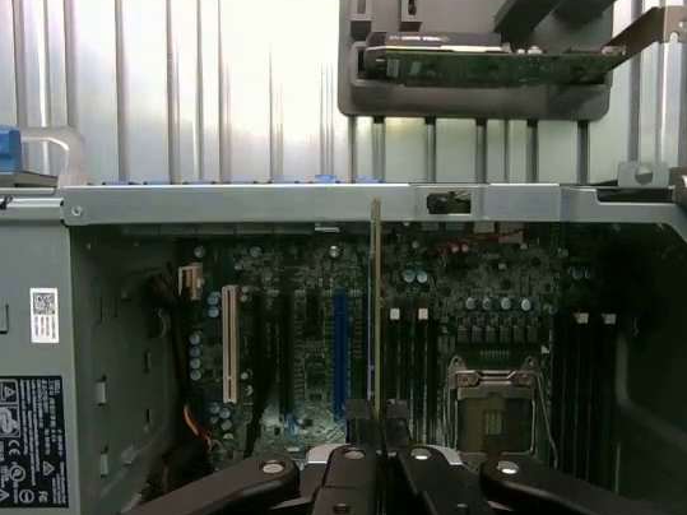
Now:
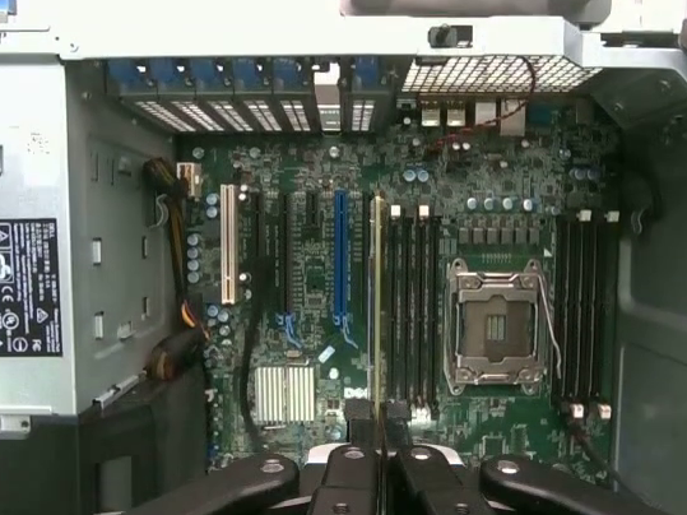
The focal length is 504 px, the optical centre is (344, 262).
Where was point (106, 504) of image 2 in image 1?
out of view
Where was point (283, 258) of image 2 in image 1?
[284, 355]
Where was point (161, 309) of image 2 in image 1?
[163, 415]
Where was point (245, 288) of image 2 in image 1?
[246, 384]
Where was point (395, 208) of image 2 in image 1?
[394, 311]
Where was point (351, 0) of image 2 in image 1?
[350, 99]
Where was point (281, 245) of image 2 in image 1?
[281, 342]
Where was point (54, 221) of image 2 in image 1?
[59, 378]
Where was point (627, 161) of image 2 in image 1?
[624, 261]
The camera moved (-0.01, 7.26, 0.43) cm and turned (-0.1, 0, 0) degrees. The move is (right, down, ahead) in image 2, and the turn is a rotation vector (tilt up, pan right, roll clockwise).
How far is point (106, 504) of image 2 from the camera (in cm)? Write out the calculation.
Same point in image 1: out of view, so can't triangulate
Depth: about 25.2 cm
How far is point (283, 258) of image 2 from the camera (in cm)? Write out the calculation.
Same point in image 1: (284, 355)
Lens distortion: small
Without the rotation = (284, 355) rotated by (0.1, 0, 0) degrees = (284, 354)
Disparity in y = 354 - 258 = 96 px
Pixels from centre = 354 - 262 = 92 px
Depth = (focal length * move down - pixels from centre * move ahead) / disparity = (504 * 7.26 - 92 * 0.43) / 96 = (3659.04 - 39.56) / 96 = 3619.48 / 96 = 37.7 cm
